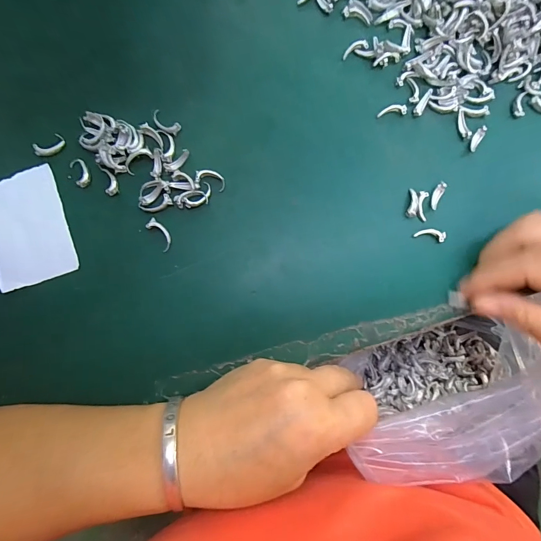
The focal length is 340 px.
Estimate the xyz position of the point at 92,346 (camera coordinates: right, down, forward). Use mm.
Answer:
(-120, 51, 231)

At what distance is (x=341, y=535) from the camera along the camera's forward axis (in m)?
0.177

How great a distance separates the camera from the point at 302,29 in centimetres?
24.8

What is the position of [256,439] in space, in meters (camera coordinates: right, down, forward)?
(-0.007, 0.084, 0.169)

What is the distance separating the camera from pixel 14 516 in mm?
162

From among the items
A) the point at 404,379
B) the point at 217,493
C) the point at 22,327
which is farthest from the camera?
the point at 404,379

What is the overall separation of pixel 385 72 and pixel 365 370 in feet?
0.788

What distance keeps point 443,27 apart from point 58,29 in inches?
10.69

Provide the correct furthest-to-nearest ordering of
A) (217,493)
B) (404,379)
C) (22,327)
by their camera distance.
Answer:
(404,379) > (22,327) > (217,493)

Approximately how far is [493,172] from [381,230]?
9.1 cm

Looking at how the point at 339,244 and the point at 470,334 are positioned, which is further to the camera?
the point at 470,334

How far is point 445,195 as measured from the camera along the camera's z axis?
0.236 meters

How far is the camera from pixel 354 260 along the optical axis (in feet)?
0.772

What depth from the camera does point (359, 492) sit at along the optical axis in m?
0.207

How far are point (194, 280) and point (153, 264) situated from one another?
0.098ft

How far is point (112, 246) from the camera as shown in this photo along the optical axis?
0.231 metres

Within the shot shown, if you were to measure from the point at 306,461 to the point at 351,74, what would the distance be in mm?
251

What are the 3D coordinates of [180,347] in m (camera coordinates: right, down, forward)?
(-0.062, 0.053, 0.235)

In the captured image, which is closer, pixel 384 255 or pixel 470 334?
pixel 384 255

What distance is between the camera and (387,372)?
0.309m

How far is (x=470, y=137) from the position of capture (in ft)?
0.787

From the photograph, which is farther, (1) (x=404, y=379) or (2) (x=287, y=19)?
(1) (x=404, y=379)

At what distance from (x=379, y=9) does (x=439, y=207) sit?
150mm
